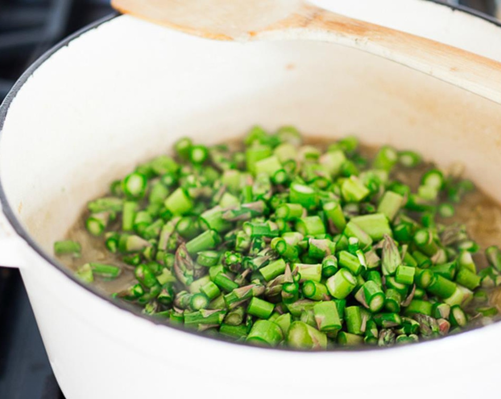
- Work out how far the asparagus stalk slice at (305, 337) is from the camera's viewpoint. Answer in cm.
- Roughly 41.1 cm.
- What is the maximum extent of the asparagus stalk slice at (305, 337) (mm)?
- 18 mm, roughly.
